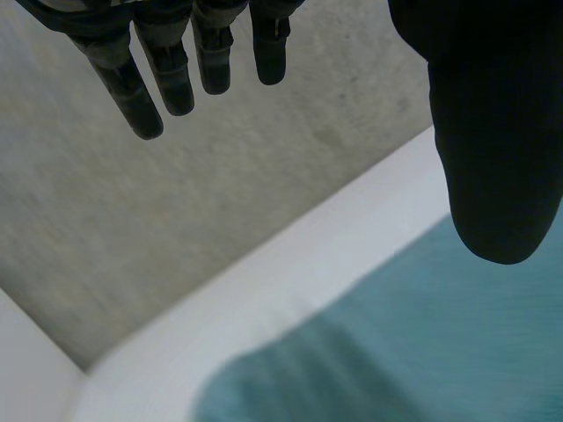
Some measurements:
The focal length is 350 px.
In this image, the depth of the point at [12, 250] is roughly 54.4 centimeters.
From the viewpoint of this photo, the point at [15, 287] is 55.1 centimeters away.
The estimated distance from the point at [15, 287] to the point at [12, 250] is 6.2 centimeters.
